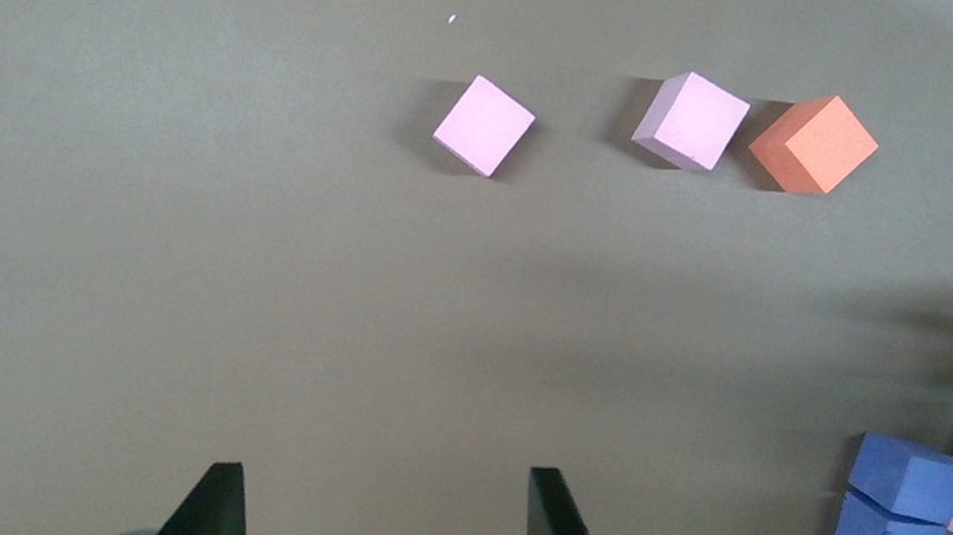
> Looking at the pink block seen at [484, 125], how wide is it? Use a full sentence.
To grasp the pink block seen at [484, 125], the gripper must open about 59 mm.
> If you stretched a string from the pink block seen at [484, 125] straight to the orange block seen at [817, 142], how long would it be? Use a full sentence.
The straight-line distance between the pink block seen at [484, 125] and the orange block seen at [817, 142] is 288 mm.
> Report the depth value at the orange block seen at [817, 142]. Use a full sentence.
The z-distance from the camera to the orange block seen at [817, 142] is 550 mm.
